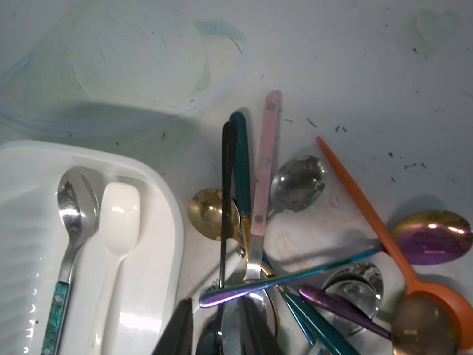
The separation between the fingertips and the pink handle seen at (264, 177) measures eleven centimetres.
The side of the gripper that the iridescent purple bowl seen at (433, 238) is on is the right.
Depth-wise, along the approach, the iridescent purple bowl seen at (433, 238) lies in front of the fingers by six centimetres.
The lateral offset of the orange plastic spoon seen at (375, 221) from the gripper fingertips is fourteen centimetres right.
